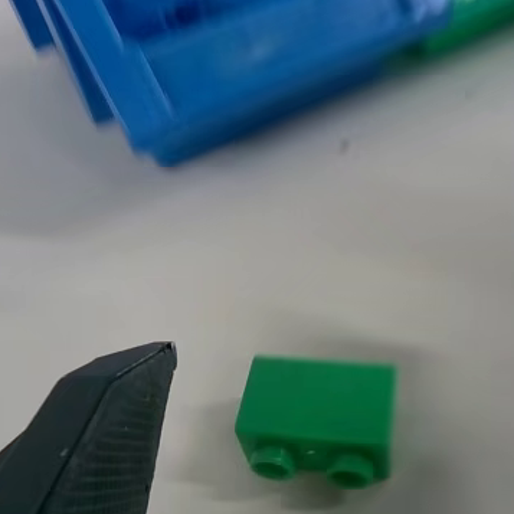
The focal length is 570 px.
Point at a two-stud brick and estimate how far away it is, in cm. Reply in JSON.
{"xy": [317, 416], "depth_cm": 10.9}
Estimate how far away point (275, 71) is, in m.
0.17
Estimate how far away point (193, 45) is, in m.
0.16
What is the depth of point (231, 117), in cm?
17.2
